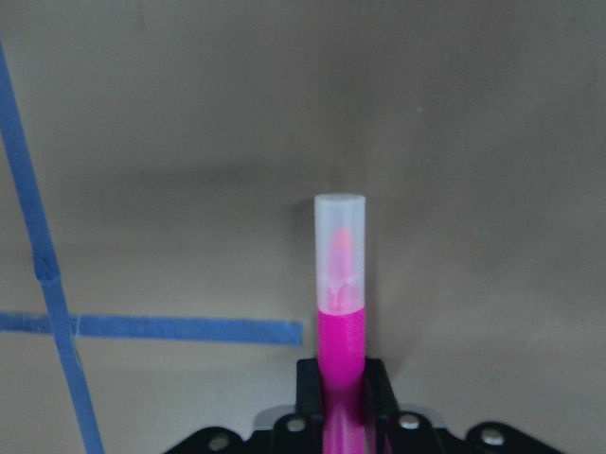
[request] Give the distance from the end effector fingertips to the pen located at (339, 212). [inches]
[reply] 2.8
